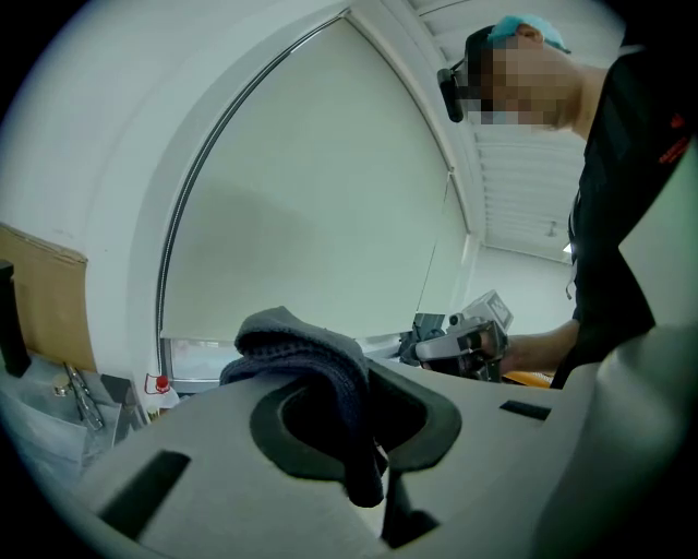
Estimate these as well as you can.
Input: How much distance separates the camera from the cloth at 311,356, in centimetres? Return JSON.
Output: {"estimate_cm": 7.7}
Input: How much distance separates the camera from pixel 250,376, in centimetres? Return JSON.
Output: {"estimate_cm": 7.5}
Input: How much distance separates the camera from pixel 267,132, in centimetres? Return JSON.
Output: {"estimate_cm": 42.3}
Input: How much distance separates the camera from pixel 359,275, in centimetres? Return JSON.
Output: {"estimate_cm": 86.6}
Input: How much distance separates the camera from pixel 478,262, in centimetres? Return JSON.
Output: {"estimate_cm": 312.1}
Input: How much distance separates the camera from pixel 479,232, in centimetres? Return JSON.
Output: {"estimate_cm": 286.9}
